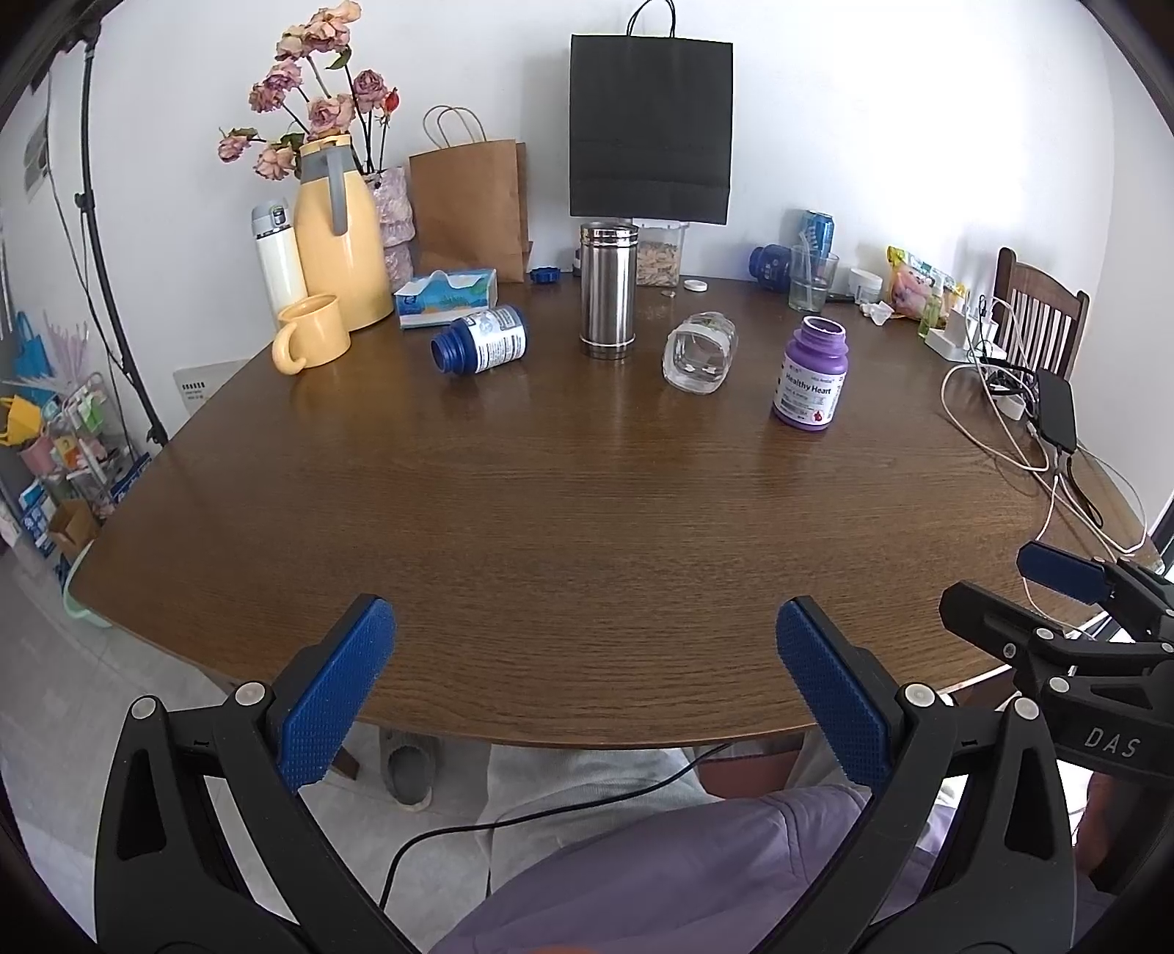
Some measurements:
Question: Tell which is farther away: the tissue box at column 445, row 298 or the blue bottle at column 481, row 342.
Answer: the tissue box

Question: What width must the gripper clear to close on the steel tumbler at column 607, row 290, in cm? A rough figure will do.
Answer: approx. 6 centimetres

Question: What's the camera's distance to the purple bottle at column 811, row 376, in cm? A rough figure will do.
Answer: approx. 36 centimetres

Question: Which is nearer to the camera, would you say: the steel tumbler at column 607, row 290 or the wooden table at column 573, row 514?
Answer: the wooden table

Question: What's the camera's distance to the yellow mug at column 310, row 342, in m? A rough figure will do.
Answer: approx. 0.49 metres

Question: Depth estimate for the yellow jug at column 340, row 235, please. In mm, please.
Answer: approx. 503 millimetres

